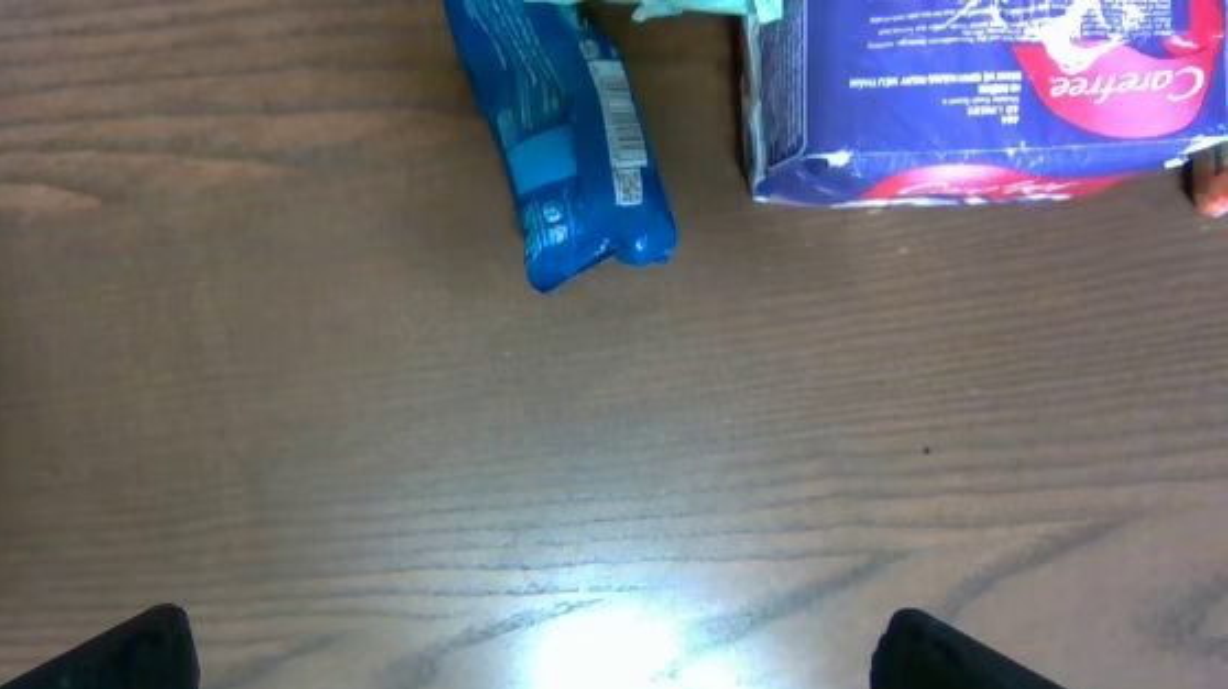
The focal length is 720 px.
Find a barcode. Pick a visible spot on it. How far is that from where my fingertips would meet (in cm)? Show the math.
Where the fingertips would meet: at (521, 650), depth ≈ 9.5 cm
Barcode: at (615, 91), depth ≈ 23.2 cm
Forward = object depth − fingertip depth = 23.2 − 9.5 = 13.7 cm
Right of the fingertips ≈ 2.9 cm
Down from the fingertips ≈ -13.3 cm
Distance = √(forward² + right² + down²) = √(13.7² + 2.9² + (-13.3)²) = 19.3 cm
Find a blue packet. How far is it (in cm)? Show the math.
Pixel: (540, 58)
Edges: (499, 148), (634, 105)
Apparent size = √((634 − 499)² + (148 − 105)²) = 142 px
Real size ≈ 4.6 cm
Depth = focal length × real size / apparent size = 720 × 4.6 / 142 = 23.3 cm
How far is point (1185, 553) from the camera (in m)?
0.266
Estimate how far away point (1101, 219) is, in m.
0.260
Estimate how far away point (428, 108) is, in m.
0.267
